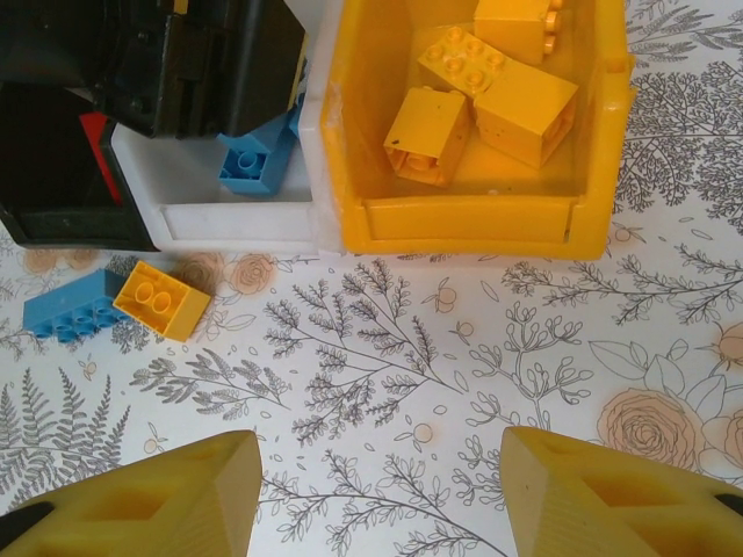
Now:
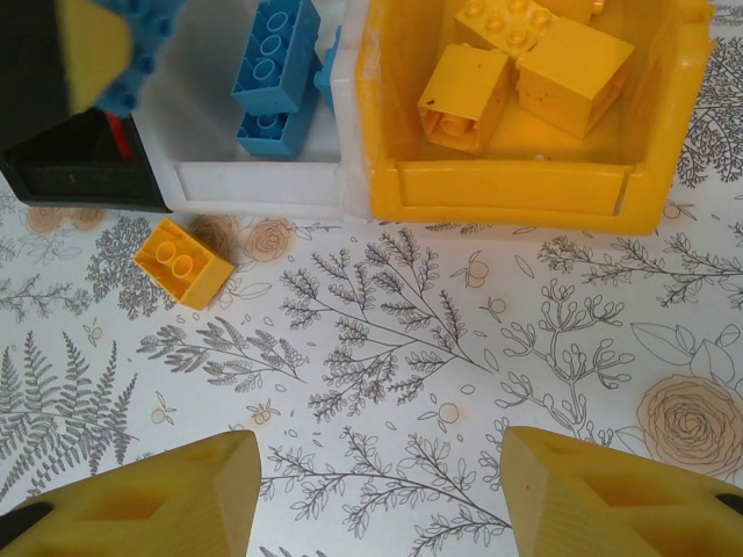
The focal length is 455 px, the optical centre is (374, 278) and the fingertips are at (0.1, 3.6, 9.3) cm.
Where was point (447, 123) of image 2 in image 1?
[412, 160]
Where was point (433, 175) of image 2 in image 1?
[397, 211]
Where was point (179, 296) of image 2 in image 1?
[161, 330]
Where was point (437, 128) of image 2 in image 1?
[404, 164]
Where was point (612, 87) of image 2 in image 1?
[562, 122]
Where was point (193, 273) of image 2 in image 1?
[171, 308]
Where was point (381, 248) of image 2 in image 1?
[357, 278]
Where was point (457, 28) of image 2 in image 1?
[421, 70]
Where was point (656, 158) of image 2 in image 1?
[595, 190]
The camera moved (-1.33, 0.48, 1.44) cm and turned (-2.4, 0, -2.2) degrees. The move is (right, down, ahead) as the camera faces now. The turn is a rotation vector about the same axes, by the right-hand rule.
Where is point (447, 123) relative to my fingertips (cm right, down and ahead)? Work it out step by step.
In image 1: (412, 160)
Lens distortion: small
With the camera's turn undone = (412, 160) rotated by (2.4, 0, 2.2) degrees = (417, 141)
Parallax in x = 417 − 447 = -30 px
Pixels from centre = 417 − 374 = 43 px
Depth = (focal length × move right − pixels from centre × move ahead) / parallax = (455 × (-1.33) − 43 × 1.44) / (-30) = (-605.15 − 61.92) / (-30) = -667.07 / (-30) = 22.2 cm
Right of the camera = (x − centre x) × depth / focal length = (447 − 374) × 22.2 / 455 = 3.6 cm
Down from the camera = (y − centre y) × depth / focal length = (123 − 278) × 22.2 / 455 = -7.6 cm
Offset = (right, down, depth) − fingertips = (3.6, -7.6, 22.2) − (0.1, 3.6, 9.3) = (3.5, -11.2, 12.9) cm
If I closed now, would that point be between the fingertips? no
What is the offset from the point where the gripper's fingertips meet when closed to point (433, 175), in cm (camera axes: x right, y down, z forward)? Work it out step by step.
In image 1: (397, 211)
Lens distortion: small
With the camera's turn undone = (397, 211) rotated by (2.4, 0, 2.2) degrees = (400, 192)
Parallax in x = 400 − 433 = -33 px
Pixels from centre = 400 − 374 = 26 px
Depth = (focal length × move right − pixels from centre × move ahead) / parallax = (455 × (-1.33) − 26 × 1.44) / (-33) = (-605.15 − 37.44) / (-33) = -642.59 / (-33) = 19.5 cm
Right of the camera = (x − centre x) × depth / focal length = (433 − 374) × 19.5 / 455 = 2.5 cm
Down from the camera = (y − centre y) × depth / focal length = (175 − 278) × 19.5 / 455 = -4.4 cm
Offset = (right, down, depth) − fingertips = (2.5, -4.4, 19.5) − (0.1, 3.6, 9.3) = (2.4, -8.0, 10.2) cm
If I closed now, would that point be between the fingertips? no
